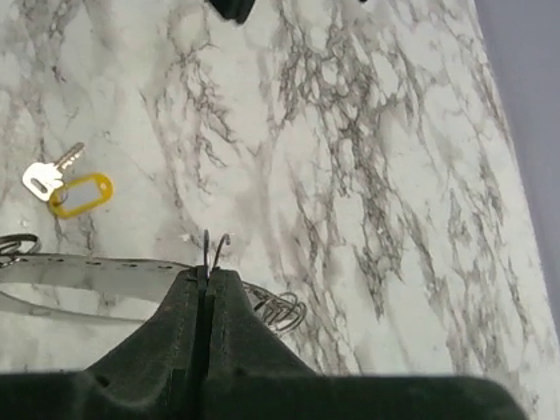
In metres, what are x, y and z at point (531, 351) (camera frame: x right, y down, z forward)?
(0.298, 0.168, 0.643)

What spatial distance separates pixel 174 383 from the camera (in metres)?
0.07

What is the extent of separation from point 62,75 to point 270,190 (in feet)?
0.64

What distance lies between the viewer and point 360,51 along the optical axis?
607 mm

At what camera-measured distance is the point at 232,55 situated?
0.48 m

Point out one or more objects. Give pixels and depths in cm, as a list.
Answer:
- yellow oval tag [80,194]: 35.3 cm
- grey disc [58,283]: 32.8 cm
- silvery key [47,172]: 34.4 cm

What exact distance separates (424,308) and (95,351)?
342 mm

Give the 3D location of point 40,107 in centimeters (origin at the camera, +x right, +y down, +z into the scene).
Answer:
(-16.8, -7.2, 35.4)

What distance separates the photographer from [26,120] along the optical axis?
1.133 ft

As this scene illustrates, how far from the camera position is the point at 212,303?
110 millimetres

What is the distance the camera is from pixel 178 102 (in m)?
0.43

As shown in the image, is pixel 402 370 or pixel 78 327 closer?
pixel 78 327

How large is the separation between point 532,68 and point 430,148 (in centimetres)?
25.5

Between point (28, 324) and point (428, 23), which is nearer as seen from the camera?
point (28, 324)

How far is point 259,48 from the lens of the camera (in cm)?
50.6

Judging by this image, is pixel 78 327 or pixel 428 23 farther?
pixel 428 23

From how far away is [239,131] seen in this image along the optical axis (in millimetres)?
460

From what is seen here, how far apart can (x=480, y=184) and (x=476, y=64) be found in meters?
0.20
